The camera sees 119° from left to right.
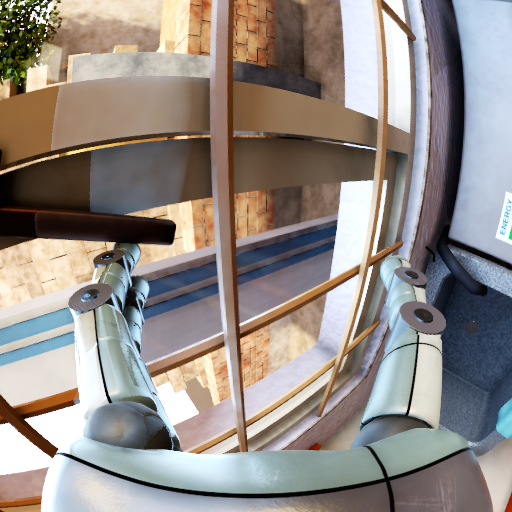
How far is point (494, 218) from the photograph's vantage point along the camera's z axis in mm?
335

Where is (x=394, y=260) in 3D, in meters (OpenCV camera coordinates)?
(0.075, 0.002, 0.119)

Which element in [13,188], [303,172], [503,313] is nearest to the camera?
[13,188]

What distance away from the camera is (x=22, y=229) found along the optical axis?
7.6 centimetres

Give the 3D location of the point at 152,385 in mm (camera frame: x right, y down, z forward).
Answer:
(-35, 44, 71)

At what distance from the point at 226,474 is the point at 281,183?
19.0 cm

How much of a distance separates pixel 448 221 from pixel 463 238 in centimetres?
24.2

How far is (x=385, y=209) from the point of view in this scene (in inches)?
12.92

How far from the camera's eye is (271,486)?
0.070ft

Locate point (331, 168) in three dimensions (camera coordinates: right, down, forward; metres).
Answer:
(0.074, -0.085, 0.222)

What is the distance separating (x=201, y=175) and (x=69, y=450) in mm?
151

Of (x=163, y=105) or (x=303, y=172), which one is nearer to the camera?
(x=163, y=105)

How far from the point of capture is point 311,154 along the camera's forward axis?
0.199 meters

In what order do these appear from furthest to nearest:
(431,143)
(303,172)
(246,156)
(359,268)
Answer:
(431,143)
(359,268)
(303,172)
(246,156)

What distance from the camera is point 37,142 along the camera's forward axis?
0.072 meters

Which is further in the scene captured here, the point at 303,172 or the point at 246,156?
the point at 303,172

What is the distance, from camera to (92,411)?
3.5 centimetres

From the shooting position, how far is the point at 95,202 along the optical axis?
0.114 meters

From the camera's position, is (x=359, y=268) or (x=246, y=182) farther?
(x=359, y=268)

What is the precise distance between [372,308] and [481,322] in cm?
53.0

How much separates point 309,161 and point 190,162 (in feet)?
0.357

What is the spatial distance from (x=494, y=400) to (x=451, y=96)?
91.4 centimetres

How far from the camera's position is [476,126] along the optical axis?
308mm
